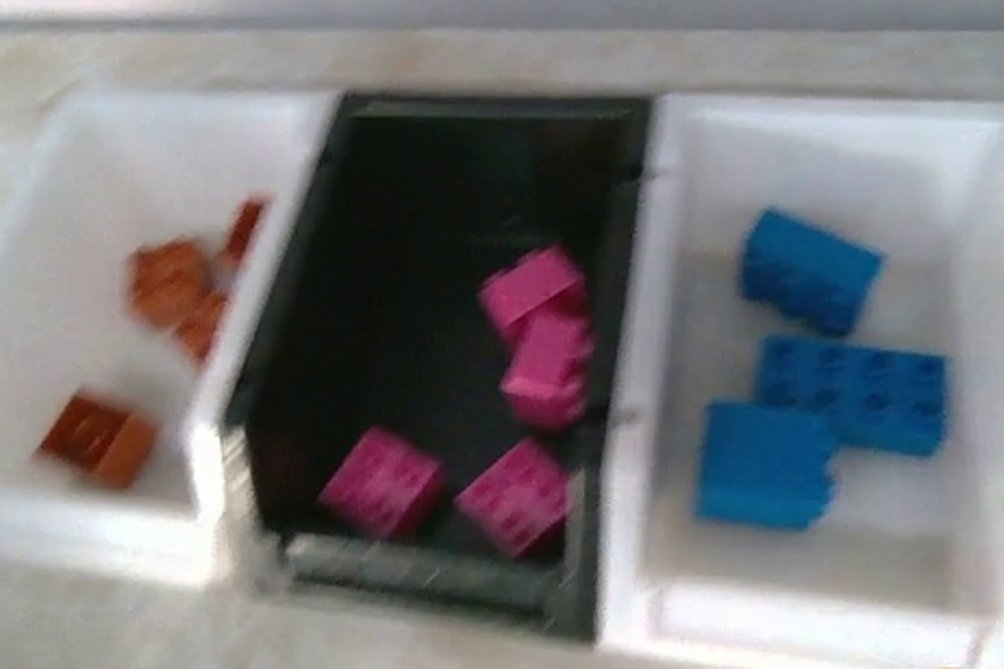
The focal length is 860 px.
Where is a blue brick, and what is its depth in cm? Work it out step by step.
Location: (883, 396)
Edge pixels: (756, 382), (945, 408)
Size in pixels = √((945 - 756)² + (408 - 382)²) = 191 px
True size ≈ 6.3 cm
Distance = focal length · true size / size in pixels = 860 · 6.3 / 191 = 28.4 cm
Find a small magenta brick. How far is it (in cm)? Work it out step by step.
Location: (385, 487)
Edge pixels: (345, 460), (427, 514)
Size in pixels = √((427 - 345)² + (514 - 460)²) = 98 px
True size ≈ 3.6 cm
Distance = focal length · true size / size in pixels = 860 · 3.6 / 98 = 31.6 cm
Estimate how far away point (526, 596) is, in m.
0.266
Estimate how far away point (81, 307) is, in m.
0.352
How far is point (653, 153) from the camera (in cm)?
28.6
